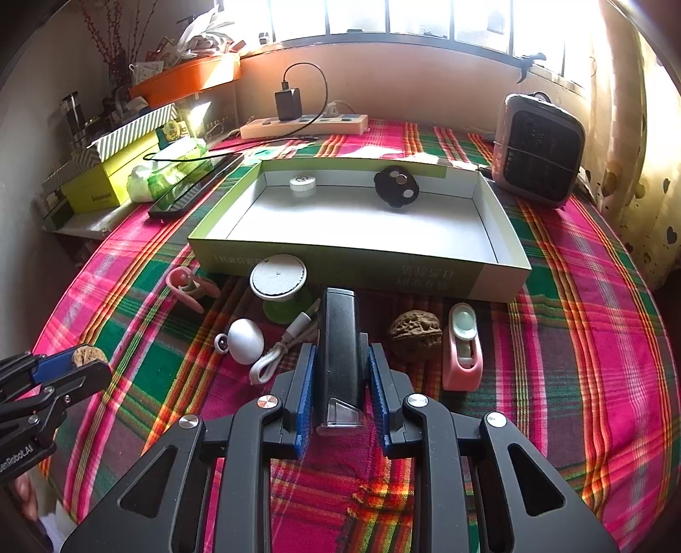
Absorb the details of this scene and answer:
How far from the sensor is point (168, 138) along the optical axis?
47.8 centimetres

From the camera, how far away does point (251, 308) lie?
17.4 cm

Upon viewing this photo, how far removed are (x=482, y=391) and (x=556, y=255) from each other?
0.584ft

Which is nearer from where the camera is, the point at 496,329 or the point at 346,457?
the point at 346,457

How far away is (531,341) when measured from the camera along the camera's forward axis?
14.1 centimetres

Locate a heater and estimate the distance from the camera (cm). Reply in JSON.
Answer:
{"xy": [539, 149], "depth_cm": 20.4}

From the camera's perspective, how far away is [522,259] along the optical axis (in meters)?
0.145

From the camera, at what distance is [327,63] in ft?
1.447

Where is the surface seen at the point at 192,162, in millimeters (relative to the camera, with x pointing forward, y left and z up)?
(332, 230, 194)

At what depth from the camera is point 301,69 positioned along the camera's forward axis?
462 mm

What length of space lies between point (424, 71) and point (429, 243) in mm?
484

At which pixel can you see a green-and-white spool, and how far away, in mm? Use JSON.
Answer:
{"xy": [279, 279], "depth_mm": 147}

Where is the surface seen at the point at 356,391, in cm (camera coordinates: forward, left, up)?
(9.8, -0.7, -4.2)

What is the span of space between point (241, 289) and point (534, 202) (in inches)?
13.69

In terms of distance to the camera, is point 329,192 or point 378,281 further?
point 329,192

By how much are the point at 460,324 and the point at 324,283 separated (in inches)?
3.61

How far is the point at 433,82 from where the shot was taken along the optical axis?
0.415 metres

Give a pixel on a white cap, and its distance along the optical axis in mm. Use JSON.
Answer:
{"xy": [302, 185], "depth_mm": 246}

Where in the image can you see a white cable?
(277, 357)

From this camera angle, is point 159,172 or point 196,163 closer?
point 159,172

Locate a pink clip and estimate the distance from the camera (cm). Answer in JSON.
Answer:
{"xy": [187, 287], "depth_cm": 17.3}

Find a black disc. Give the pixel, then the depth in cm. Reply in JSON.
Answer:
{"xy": [396, 187], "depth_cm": 23.8}

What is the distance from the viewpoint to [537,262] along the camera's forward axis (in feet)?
0.617
